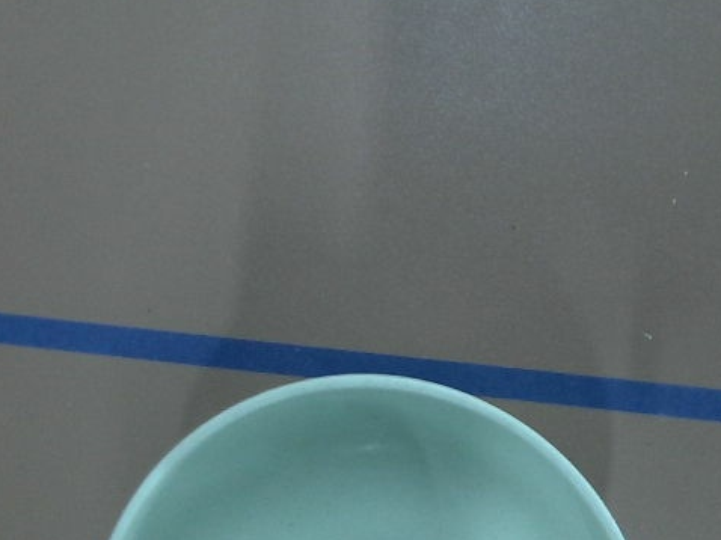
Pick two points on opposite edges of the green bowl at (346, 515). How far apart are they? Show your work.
True size: about 11.5 cm
Edge pixels: (124, 514), (608, 514)
Size in the image = 608 - 124 = 484 px
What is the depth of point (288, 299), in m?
0.22
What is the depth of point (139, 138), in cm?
22.3
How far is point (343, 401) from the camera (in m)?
0.18
